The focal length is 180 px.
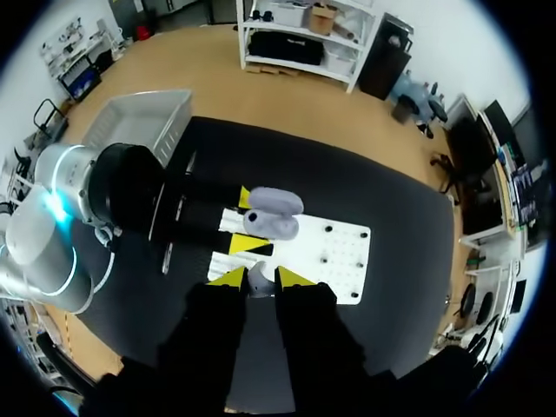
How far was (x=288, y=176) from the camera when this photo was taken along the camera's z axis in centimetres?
37.5

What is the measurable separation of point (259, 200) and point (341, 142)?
1.40m

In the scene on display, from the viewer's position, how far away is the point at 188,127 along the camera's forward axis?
0.41 metres

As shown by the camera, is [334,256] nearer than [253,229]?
No

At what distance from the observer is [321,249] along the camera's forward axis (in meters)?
0.33

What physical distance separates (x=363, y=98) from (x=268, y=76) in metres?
1.02

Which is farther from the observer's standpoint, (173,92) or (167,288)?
(173,92)

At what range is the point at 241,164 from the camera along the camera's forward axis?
37.9 centimetres

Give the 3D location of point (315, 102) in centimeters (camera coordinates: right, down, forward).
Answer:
(43.6, -89.9, 144.8)

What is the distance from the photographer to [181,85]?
147.9 centimetres

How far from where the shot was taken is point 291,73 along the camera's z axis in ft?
5.02

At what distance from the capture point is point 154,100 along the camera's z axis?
0.38m

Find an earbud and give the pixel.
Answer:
[259,281]

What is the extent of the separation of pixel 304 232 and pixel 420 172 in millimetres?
1735

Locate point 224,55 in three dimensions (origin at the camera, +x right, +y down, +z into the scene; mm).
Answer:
(-525, -1807, 1673)

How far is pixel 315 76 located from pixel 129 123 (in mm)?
1867

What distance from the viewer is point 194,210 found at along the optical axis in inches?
13.45

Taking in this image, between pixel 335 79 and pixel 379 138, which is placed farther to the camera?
pixel 335 79
